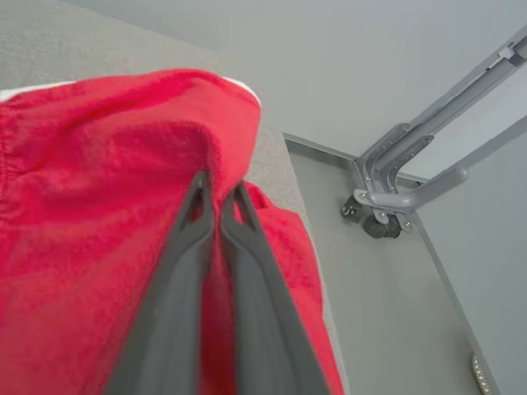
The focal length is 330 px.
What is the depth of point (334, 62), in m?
0.737
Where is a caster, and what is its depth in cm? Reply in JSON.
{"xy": [379, 231], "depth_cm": 87.5}
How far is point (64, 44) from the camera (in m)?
0.288
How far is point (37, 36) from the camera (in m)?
0.280
